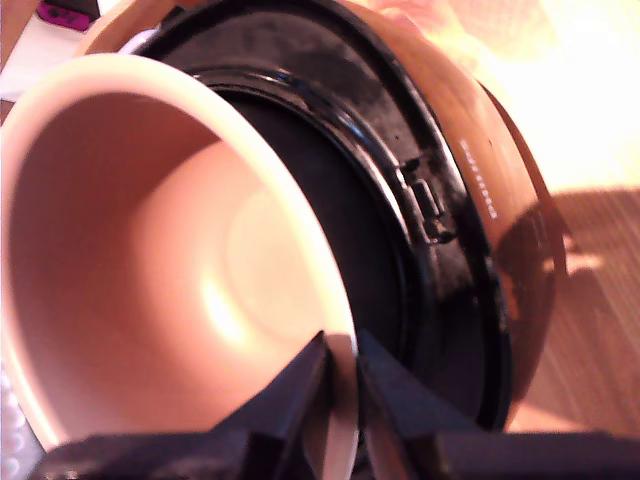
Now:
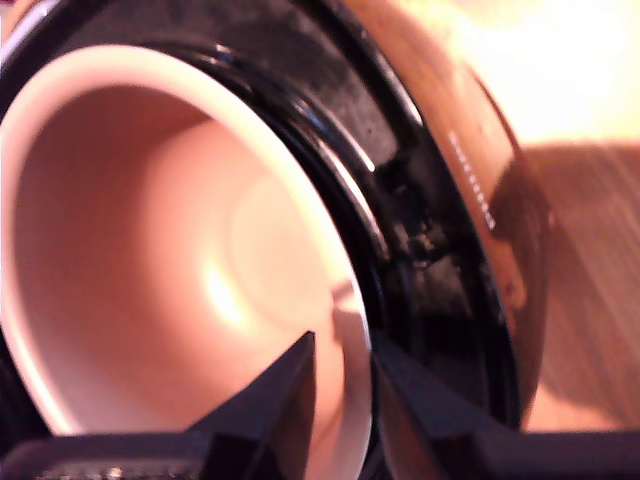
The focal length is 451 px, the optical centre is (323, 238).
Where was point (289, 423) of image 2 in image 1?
on the gripper
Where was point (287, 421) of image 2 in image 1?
on the gripper
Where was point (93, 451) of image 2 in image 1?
on the gripper
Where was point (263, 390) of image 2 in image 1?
on the gripper
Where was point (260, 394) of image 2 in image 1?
on the gripper
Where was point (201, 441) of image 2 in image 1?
on the gripper
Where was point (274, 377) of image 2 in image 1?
on the gripper
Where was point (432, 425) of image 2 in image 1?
on the gripper
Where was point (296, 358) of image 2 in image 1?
on the gripper
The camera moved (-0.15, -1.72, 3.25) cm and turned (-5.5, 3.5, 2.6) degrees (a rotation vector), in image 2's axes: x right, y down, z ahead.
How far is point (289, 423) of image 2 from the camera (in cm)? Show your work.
Same point in image 1: it moves with the camera, so can't triangulate
Estimated depth ≈ 9.4 cm
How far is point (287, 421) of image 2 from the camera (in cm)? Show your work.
Same point in image 1: it moves with the camera, so can't triangulate
Estimated depth ≈ 9.2 cm
